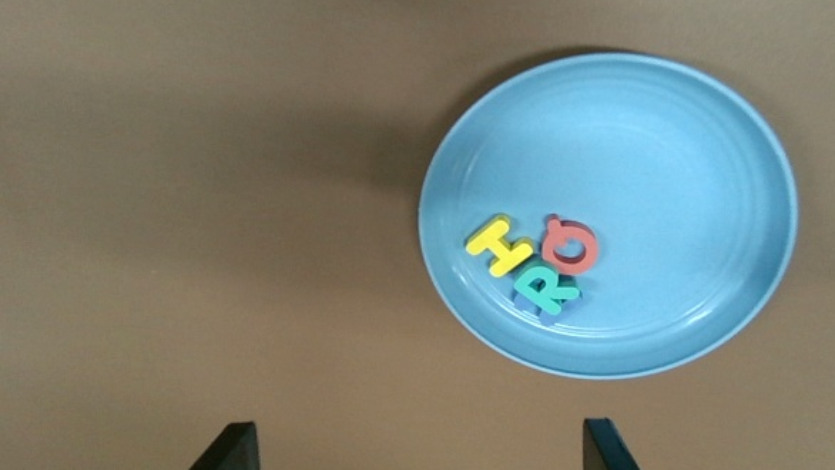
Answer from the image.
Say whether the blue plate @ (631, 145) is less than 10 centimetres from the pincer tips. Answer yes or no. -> no
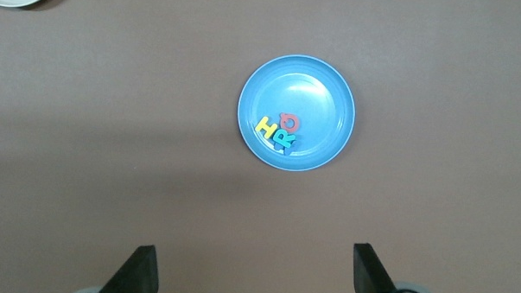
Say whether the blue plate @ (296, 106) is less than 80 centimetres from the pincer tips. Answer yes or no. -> yes
